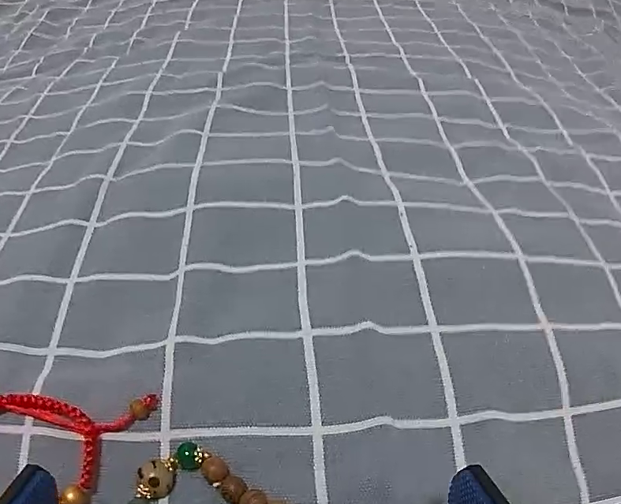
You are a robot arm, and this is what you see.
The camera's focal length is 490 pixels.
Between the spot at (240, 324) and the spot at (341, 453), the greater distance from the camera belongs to the spot at (240, 324).
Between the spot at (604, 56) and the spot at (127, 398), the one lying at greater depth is the spot at (604, 56).
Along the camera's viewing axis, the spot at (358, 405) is 0.15 metres out.
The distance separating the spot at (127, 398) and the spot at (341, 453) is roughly 0.07 metres.
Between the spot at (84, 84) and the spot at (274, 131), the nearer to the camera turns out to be the spot at (274, 131).
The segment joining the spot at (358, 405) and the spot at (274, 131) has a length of 0.18 metres.
